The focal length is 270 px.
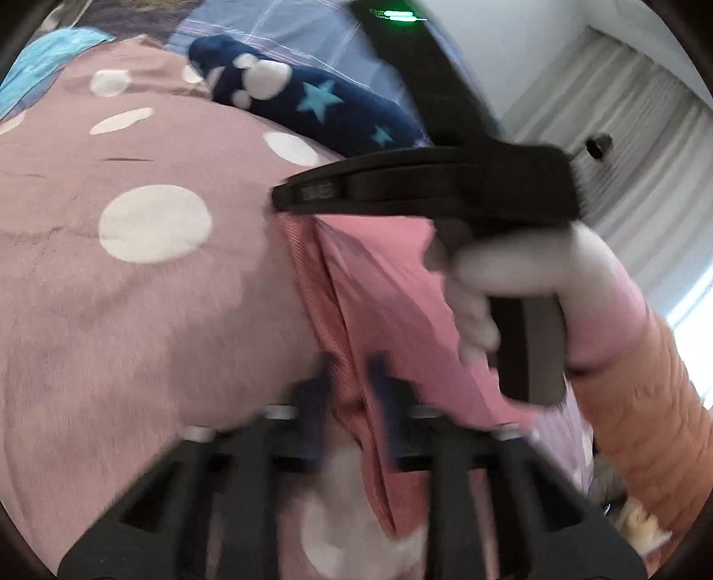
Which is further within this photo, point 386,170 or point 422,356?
point 422,356

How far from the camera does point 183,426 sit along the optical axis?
74 millimetres

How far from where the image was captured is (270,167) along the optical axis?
217 millimetres

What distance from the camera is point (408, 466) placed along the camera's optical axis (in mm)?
65

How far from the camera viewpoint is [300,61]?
644 millimetres

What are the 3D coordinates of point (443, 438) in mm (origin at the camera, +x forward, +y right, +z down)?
(68, 26, 43)

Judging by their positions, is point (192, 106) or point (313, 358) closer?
point (313, 358)

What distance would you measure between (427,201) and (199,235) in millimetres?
119

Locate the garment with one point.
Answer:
[379, 276]

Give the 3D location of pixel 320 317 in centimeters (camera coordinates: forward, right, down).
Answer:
(13.5, -1.6, 1.4)

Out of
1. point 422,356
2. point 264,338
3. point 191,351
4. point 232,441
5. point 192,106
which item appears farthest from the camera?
point 192,106

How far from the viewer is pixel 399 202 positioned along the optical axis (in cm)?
7.9

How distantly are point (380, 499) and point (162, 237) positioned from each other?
16.3cm

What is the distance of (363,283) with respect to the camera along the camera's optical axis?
16.8 cm

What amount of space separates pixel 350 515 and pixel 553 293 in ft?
0.399

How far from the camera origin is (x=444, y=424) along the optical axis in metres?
0.075

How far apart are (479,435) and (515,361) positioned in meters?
0.061

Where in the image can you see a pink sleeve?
(646,401)

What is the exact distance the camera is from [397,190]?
7.8 cm
